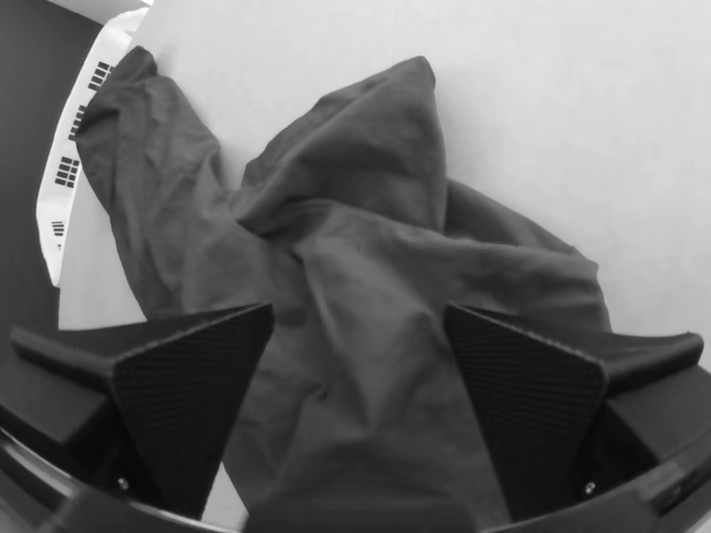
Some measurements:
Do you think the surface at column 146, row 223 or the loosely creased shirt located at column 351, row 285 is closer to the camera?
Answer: the loosely creased shirt located at column 351, row 285
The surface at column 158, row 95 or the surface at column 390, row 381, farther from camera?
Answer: the surface at column 158, row 95
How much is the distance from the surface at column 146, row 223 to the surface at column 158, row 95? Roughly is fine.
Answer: 137 mm
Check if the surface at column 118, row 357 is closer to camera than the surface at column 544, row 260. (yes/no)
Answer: yes
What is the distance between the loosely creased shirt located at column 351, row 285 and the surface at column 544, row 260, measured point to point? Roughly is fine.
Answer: 68 mm
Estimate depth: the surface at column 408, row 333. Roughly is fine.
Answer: 112 mm
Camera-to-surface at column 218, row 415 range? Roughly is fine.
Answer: 79 mm
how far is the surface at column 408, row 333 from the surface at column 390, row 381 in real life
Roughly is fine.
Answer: 18 mm
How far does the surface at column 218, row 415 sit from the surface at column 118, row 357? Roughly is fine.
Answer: 41 mm
